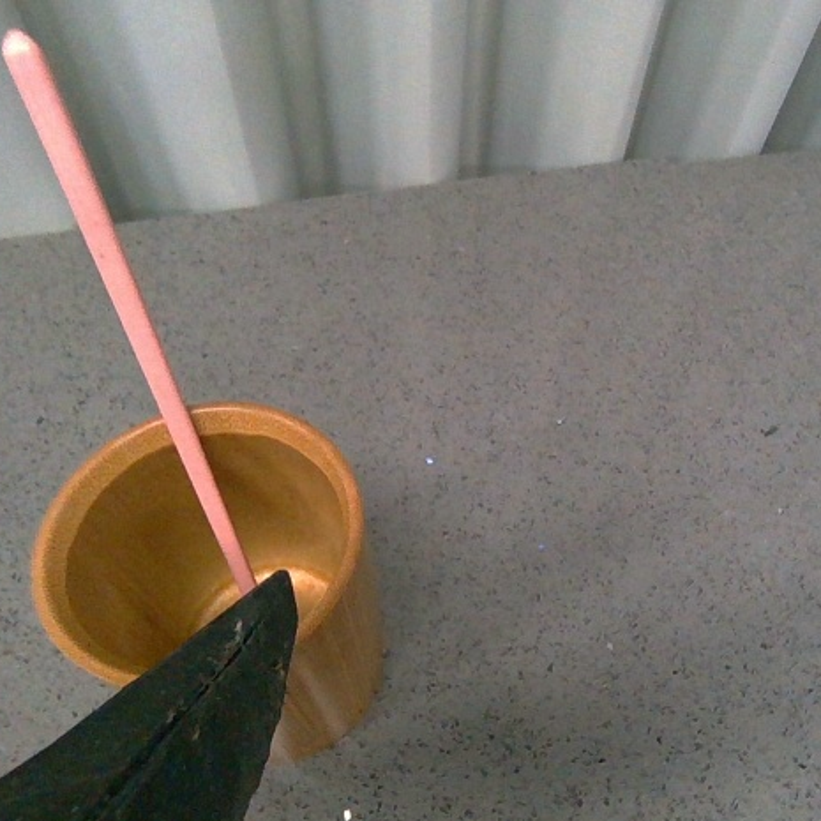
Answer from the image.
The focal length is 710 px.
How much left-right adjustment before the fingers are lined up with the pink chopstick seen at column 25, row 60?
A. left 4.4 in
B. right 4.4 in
A.
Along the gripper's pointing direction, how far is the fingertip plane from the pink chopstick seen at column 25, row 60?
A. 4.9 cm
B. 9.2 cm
B.
